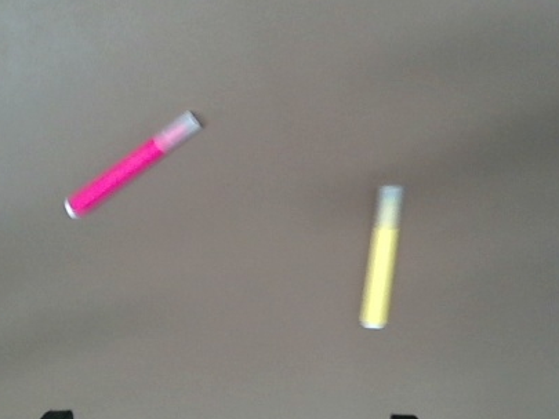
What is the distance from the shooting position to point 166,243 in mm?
453

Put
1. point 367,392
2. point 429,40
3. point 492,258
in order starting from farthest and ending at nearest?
point 367,392
point 492,258
point 429,40

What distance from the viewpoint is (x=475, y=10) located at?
1.284 ft

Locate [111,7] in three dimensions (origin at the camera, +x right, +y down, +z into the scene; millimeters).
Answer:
(-122, -147, 391)

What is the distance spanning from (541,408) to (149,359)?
0.381m

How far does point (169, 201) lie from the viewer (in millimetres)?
441

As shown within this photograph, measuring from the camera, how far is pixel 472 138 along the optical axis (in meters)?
0.423

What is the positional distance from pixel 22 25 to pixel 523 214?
0.419m

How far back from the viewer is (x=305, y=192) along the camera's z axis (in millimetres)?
438

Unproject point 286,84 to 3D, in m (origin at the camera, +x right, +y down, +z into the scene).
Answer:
(0.005, -0.094, 0.409)

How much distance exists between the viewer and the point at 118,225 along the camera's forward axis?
0.448 m

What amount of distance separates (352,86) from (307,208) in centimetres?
10.4

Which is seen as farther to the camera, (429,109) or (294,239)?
(294,239)

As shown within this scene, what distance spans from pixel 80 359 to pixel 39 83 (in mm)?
252

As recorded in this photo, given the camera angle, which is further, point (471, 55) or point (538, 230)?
point (538, 230)

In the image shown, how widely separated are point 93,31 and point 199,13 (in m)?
0.080

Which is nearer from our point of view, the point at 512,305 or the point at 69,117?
the point at 69,117

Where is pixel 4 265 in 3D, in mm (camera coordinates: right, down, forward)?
(-240, 49, 460)

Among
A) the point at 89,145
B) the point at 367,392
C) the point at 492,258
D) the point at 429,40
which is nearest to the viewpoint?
the point at 429,40

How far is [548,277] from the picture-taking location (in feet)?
1.522

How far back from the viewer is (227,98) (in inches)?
16.26

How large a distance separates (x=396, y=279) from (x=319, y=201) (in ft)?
0.325

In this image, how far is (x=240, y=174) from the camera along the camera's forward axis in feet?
1.421
